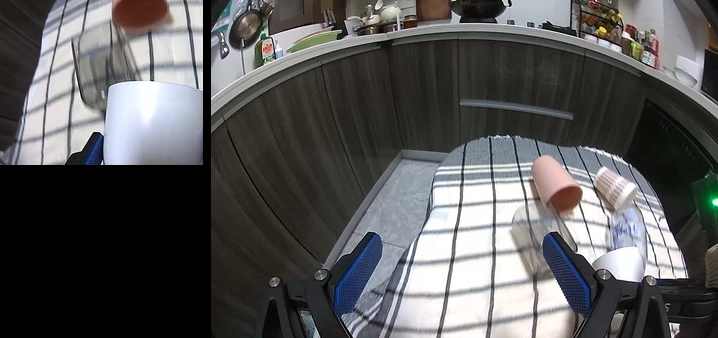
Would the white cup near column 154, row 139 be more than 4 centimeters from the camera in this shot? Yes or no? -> Yes.
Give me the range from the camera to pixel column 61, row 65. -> About 31.3 centimeters.
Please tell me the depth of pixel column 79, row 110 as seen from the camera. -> About 26.1 centimeters.
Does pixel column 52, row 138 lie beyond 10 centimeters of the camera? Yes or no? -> Yes.
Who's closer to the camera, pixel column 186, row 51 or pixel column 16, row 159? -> Pixel column 186, row 51.
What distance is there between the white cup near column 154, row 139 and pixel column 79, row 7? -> About 33.2 centimeters.
